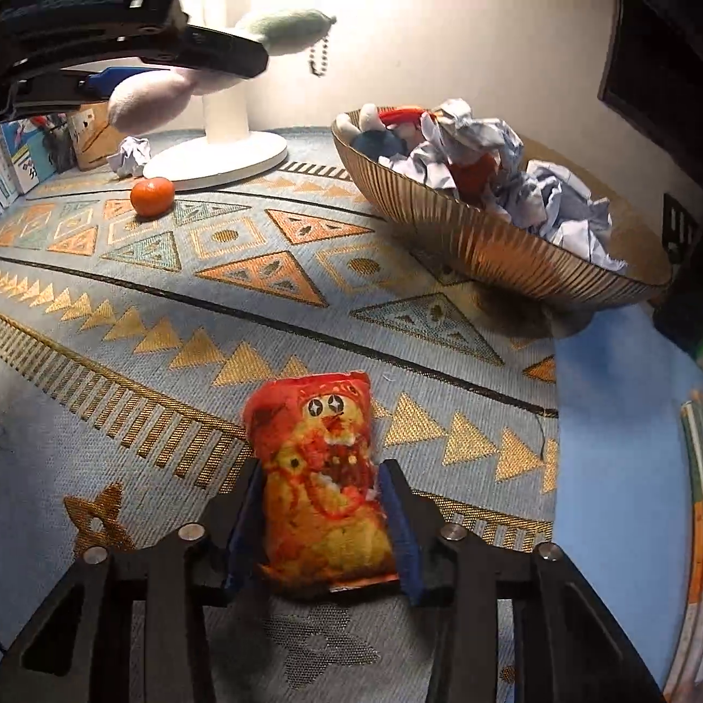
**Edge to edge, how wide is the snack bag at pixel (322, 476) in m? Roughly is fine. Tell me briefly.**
About 0.04 m, judging by the image.

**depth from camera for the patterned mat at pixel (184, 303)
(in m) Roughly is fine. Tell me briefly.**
Roughly 0.18 m from the viewpoint.

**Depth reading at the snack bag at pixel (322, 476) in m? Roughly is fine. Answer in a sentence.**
That's 0.10 m.

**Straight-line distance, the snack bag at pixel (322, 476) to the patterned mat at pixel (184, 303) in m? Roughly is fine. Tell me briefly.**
Straight line: 0.13 m.

